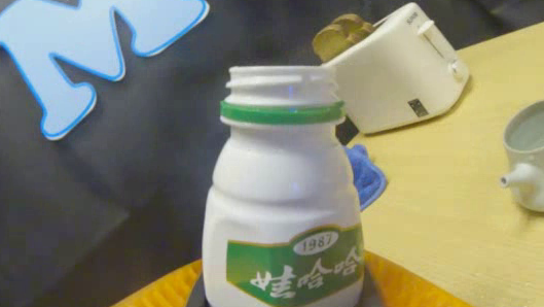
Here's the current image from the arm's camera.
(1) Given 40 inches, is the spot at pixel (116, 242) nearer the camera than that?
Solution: Yes
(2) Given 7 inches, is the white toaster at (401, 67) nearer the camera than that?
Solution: No
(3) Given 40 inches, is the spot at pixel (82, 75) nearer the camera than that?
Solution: Yes
